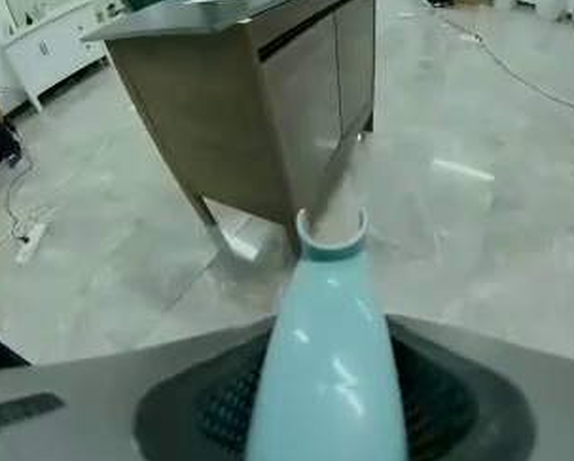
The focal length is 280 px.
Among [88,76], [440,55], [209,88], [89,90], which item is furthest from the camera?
[88,76]

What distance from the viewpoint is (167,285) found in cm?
101.4

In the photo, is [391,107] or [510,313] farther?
[391,107]

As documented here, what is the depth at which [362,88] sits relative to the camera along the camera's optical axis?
3.188 ft

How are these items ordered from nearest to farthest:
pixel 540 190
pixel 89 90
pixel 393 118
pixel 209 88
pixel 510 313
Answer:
pixel 209 88 < pixel 510 313 < pixel 540 190 < pixel 393 118 < pixel 89 90

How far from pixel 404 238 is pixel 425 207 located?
0.533 feet

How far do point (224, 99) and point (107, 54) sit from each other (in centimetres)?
326.5

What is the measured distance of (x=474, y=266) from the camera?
81.1 cm

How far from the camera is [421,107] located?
1339 millimetres

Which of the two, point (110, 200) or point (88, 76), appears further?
point (88, 76)

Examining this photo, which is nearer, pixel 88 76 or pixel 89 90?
pixel 89 90

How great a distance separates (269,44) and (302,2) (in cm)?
13.2

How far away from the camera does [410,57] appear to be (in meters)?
1.721

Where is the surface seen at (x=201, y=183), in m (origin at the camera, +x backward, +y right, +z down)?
(-0.875, -0.263, -0.139)

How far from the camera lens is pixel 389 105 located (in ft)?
4.573

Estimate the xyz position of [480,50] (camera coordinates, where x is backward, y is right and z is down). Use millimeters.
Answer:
(-1687, 1548, -1433)

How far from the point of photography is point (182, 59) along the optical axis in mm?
481

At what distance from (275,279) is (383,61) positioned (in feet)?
5.601

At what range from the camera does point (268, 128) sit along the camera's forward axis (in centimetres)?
52.3

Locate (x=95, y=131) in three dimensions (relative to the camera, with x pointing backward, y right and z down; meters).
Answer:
(-1.809, -1.365, -0.626)

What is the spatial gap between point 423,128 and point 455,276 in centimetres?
79.1

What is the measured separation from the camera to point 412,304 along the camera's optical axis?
0.804 meters

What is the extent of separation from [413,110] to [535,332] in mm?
1176
